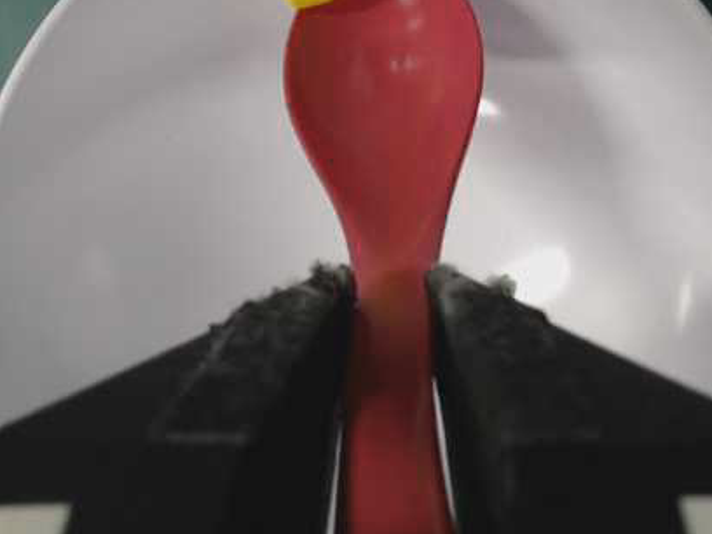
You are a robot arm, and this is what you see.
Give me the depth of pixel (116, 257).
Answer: 24.9 cm from the camera.
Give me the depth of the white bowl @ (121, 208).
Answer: 24.9 cm from the camera.
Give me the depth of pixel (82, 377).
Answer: 24.0 cm from the camera.
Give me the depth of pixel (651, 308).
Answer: 22.8 cm from the camera.
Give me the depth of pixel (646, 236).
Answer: 23.2 cm from the camera.
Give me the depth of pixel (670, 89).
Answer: 21.2 cm from the camera.
